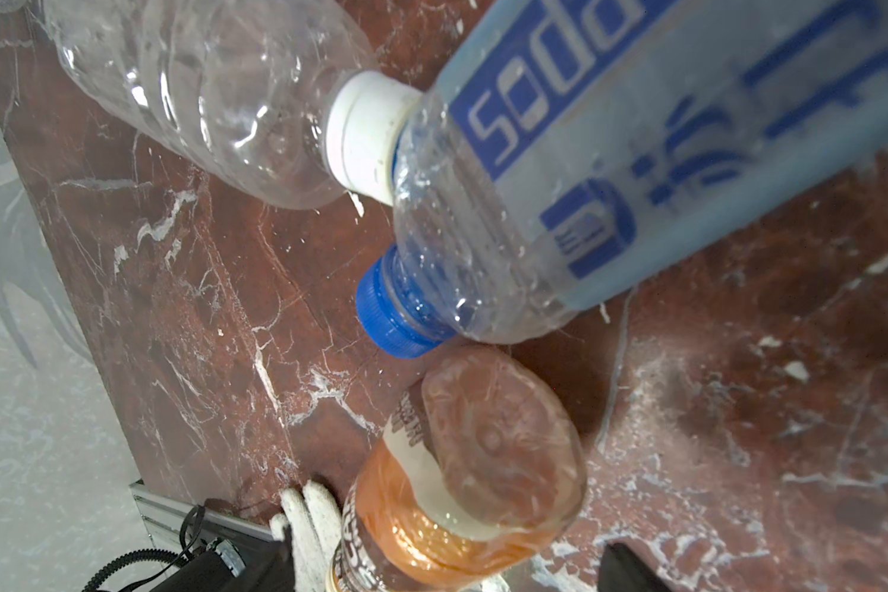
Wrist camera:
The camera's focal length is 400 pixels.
Q1. To touch the blue-labelled bottle seen at column 636, row 107, would the camera have to travel farther than the brown bottle seen at column 469, row 488 is from it?
A1. no

Q2. If an ultrasonic sensor beside the lens pinged both, which echo would return last: the blue-labelled bottle seen at column 636, row 107 or the white cap seen at column 374, row 101?
A2. the white cap

Q3. After a left-right flip of the picture, where would the blue-labelled bottle seen at column 636, row 107 sit relative to the brown bottle seen at column 469, row 488: right or left?
A3. left

Q4. Wiping the photo from its left edge toward its right edge, which gets reached sooner, the white cap seen at column 374, row 101 or the blue-labelled bottle seen at column 636, row 107?
A4. the white cap

